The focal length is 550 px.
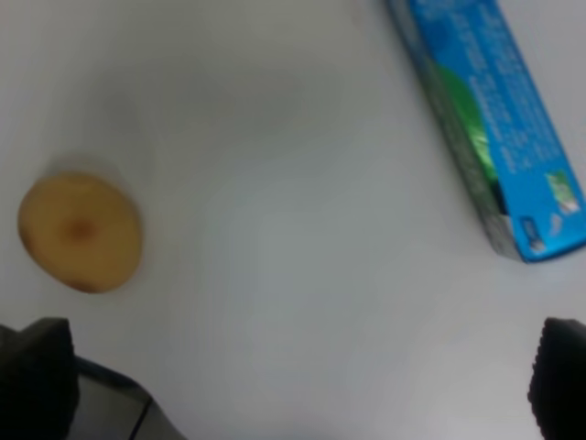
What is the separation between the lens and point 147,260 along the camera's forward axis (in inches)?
14.39

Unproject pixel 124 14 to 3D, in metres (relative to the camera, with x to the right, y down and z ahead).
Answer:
(-0.110, -0.138, 0.368)

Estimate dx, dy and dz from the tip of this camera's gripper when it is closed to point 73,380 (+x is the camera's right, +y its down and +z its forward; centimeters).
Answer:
(-5.2, 0.3, 0.1)

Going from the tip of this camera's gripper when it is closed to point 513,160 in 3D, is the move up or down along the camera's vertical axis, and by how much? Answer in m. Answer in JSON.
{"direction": "up", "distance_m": 0.063}

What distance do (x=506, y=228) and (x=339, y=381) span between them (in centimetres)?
14.1

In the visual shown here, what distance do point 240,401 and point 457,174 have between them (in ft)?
0.658

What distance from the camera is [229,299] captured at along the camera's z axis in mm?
360

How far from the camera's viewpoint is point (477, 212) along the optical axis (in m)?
0.341

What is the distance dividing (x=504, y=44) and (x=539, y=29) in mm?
72

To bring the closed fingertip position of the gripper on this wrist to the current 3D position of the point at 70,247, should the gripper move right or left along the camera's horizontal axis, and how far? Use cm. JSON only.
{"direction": "left", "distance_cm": 12.9}

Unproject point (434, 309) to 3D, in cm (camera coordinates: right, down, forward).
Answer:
(9.0, 5.4, 34.7)

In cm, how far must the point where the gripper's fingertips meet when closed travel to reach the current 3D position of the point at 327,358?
24.1

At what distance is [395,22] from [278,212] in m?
0.136

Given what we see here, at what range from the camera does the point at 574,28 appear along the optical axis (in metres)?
0.342

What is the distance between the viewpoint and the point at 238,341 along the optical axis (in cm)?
35.9

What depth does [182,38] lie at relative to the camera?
0.364 metres

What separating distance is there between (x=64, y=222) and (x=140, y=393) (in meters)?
0.128

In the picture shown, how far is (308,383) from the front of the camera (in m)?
0.355

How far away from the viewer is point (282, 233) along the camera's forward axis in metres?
0.357

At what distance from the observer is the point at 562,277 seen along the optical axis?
340mm

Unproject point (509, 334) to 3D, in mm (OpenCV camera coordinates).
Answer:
(135, 68, 343)

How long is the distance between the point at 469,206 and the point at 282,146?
0.124 meters
